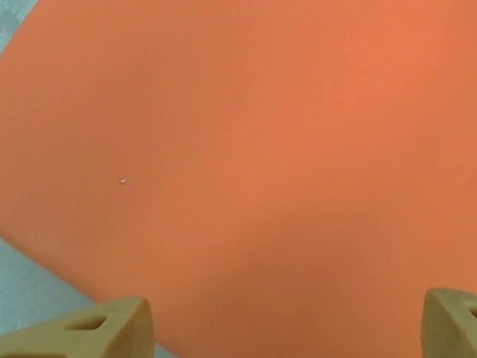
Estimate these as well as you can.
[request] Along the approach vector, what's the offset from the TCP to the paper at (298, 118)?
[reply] 8.0 cm
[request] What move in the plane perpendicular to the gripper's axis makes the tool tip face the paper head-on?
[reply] 0.5 cm right; 0.3 cm up
